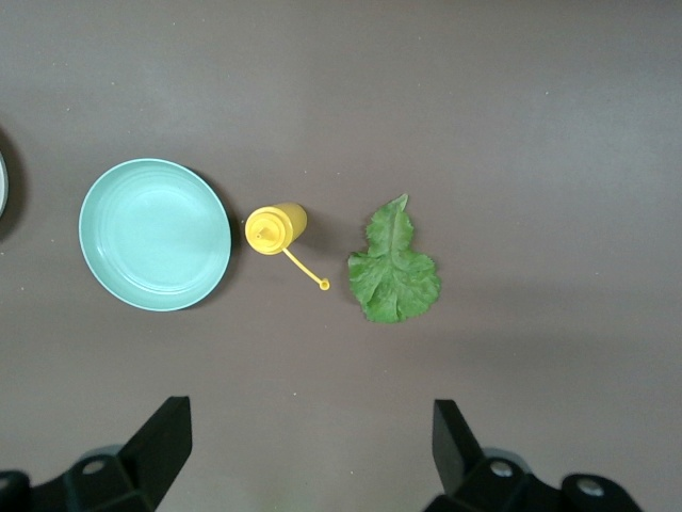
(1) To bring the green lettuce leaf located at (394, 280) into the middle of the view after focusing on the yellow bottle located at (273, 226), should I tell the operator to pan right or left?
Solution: right
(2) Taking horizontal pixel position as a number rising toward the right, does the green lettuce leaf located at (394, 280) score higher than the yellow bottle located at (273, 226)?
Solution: yes
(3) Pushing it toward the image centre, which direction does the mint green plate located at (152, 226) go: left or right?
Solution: right
